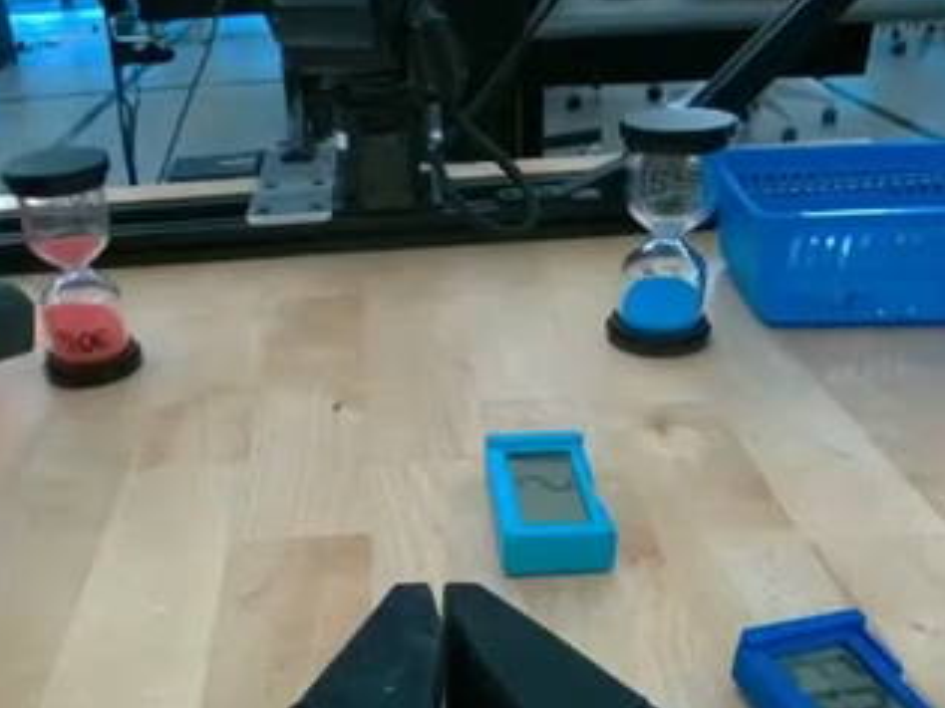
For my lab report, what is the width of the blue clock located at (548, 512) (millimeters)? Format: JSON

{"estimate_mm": 35}

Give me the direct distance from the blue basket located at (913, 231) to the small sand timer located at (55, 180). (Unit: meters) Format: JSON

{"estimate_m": 0.364}

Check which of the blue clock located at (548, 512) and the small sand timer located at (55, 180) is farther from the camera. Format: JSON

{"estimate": "small sand timer"}

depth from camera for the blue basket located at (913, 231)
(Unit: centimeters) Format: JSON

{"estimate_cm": 40.9}

